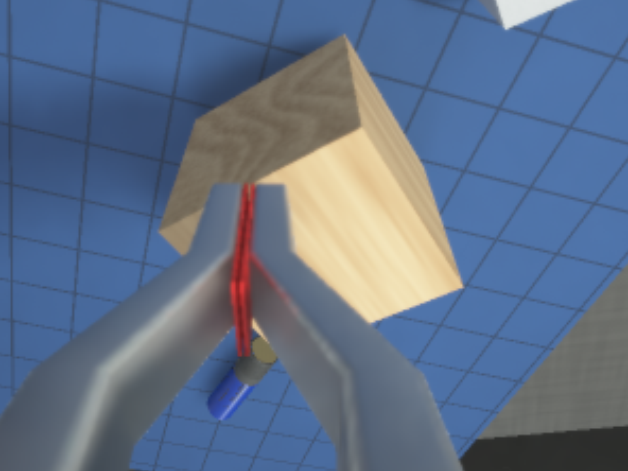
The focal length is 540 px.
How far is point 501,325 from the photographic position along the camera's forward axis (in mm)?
254

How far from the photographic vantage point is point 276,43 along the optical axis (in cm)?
16.3

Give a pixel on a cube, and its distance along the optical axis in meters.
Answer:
(325, 181), 0.128 meters

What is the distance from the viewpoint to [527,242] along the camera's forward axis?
0.727 feet

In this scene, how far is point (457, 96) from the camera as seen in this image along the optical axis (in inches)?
6.97

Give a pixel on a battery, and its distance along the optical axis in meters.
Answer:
[240, 378], 0.256 meters
